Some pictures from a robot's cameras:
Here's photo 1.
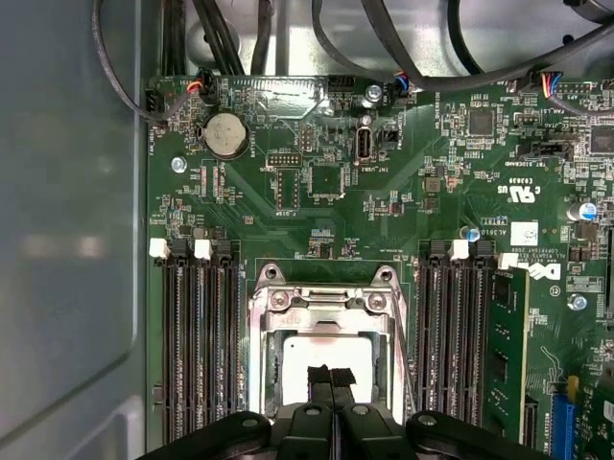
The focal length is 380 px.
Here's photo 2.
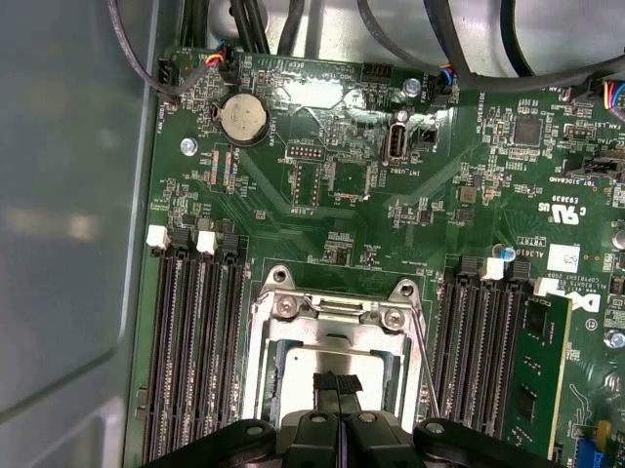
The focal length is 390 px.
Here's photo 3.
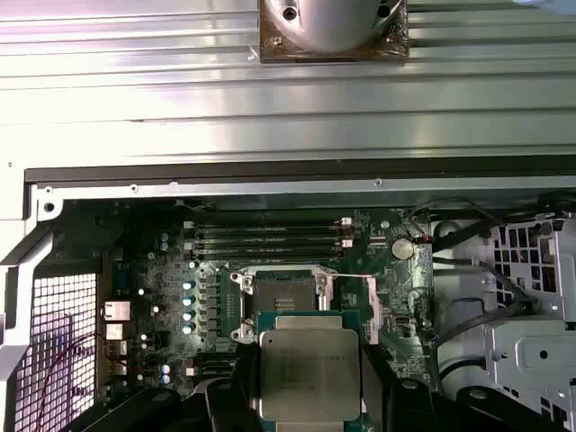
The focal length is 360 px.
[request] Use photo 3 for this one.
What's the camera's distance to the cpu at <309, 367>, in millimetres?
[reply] I'd estimate 154 millimetres.
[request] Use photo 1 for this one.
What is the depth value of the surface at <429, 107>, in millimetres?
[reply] Estimated at 182 millimetres.
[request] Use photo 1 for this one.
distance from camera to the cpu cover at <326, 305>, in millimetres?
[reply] 179 millimetres from the camera.
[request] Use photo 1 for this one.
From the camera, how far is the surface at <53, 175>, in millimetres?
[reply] About 126 millimetres.
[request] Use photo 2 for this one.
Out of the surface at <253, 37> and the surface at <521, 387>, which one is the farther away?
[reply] The surface at <253, 37> is further away.
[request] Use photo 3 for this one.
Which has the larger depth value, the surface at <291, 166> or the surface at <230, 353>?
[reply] The surface at <230, 353>.
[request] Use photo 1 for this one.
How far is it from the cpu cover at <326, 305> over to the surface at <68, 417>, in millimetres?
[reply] It's about 110 millimetres.
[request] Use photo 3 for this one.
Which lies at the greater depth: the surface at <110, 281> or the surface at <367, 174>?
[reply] The surface at <110, 281>, it's more distant.
